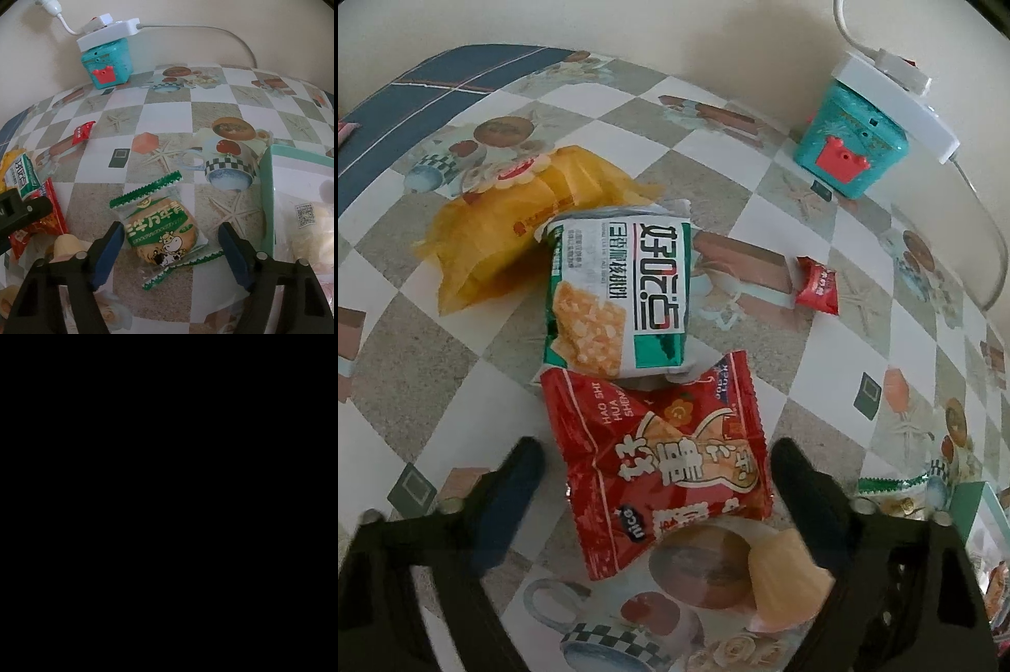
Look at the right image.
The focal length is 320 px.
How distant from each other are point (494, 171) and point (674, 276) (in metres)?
0.145

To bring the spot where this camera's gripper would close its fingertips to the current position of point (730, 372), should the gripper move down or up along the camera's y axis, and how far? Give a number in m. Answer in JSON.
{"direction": "up", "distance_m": 0.027}

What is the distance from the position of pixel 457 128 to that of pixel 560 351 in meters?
0.225

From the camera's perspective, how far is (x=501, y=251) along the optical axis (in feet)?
0.351

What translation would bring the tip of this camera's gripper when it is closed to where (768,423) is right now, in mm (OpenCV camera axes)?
(54, -2, 13)

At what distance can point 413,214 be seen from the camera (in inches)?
5.25

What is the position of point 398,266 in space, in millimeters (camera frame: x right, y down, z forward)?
(-148, -41, 121)

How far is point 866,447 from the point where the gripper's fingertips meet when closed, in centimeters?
12.4

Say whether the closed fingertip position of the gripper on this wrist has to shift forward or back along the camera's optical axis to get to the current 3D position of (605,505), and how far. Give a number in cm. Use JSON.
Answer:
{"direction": "back", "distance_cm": 4.3}

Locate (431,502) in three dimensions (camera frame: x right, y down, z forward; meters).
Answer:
(-0.101, 0.069, 0.090)

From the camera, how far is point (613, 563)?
0.080 meters

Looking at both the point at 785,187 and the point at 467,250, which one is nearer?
the point at 467,250

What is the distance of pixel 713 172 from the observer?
0.199 m

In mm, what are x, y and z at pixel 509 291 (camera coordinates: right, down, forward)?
(-76, -22, 132)

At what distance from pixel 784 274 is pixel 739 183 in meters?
0.076

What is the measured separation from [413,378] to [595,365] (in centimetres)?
9.0

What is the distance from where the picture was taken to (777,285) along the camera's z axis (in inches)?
6.79

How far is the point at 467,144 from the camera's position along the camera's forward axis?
0.162m

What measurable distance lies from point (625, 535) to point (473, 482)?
0.227ft

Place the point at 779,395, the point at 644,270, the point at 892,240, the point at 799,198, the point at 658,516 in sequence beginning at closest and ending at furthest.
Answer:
the point at 658,516
the point at 644,270
the point at 779,395
the point at 799,198
the point at 892,240

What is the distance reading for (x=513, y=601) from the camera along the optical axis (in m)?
0.084

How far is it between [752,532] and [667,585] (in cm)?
4.5

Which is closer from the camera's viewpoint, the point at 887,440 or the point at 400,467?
the point at 400,467

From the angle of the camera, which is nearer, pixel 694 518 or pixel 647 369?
pixel 694 518

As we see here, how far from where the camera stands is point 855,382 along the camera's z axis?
0.536 ft

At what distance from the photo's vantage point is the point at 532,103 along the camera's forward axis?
19.3 cm

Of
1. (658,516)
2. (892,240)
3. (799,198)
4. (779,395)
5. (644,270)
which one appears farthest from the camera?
(892,240)
